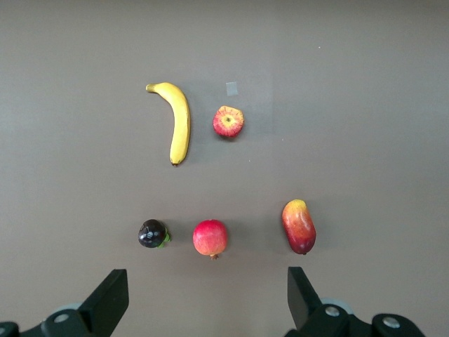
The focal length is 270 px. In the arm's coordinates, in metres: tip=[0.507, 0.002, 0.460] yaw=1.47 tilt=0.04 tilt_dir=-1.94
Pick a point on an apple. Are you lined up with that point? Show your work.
Apple: pixel (228, 122)
Going straight down, the gripper lands at: (231, 183)
Gap right in the image ≈ -0.001 m
Gap up in the image ≈ 0.133 m
Image right, in the arm's axes = (cos(yaw), sin(yaw)) = (cos(1.47), sin(1.47)) = (0.101, 0.995)
Image up, in the arm's axes = (-sin(yaw), cos(yaw)) = (-0.995, 0.101)
Move = gap right × image right + gap up × image up = -0.001 × (0.101, 0.995) + 0.133 × (-0.995, 0.101) = (-0.132, 0.012) m
Goal = tip + move = (0.507, 0.002) + (-0.132, 0.012) = (0.375, 0.014) m
Distance to move = √((-0.132)² + 0.012²) = 0.133 m
Lined up (within 0.02 m)? 0.133 ≥ 0.02, so no
